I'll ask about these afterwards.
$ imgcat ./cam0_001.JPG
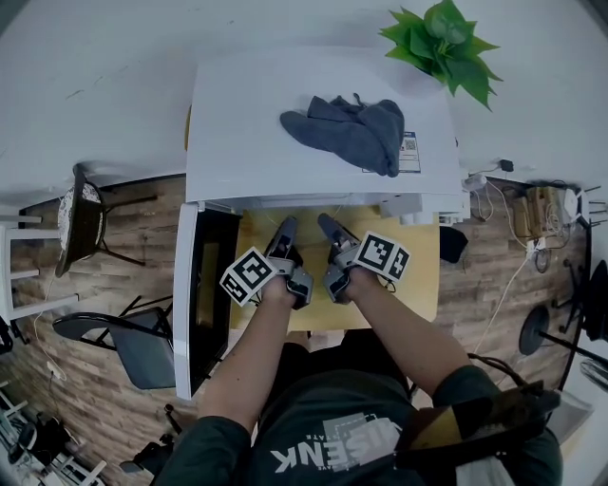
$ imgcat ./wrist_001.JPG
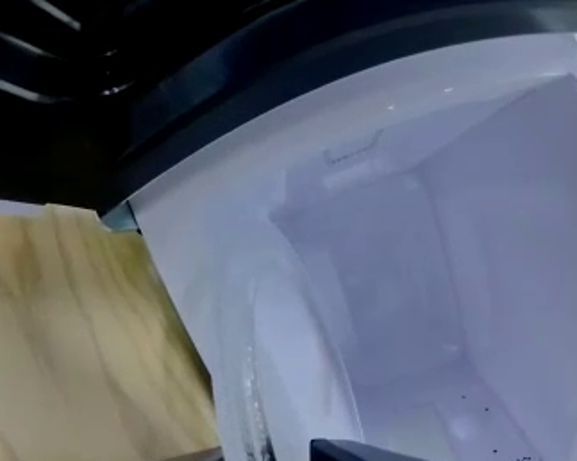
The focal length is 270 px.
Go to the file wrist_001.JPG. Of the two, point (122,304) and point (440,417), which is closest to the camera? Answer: Point (122,304)
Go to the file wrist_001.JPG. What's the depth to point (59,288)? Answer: Approx. 0.077 meters
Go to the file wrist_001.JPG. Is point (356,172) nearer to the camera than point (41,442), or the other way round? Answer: Point (41,442)
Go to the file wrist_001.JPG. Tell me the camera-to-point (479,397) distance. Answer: Approx. 0.229 meters
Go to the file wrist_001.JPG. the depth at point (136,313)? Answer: Approx. 0.103 meters
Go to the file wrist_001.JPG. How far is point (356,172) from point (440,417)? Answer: Approx. 0.296 meters
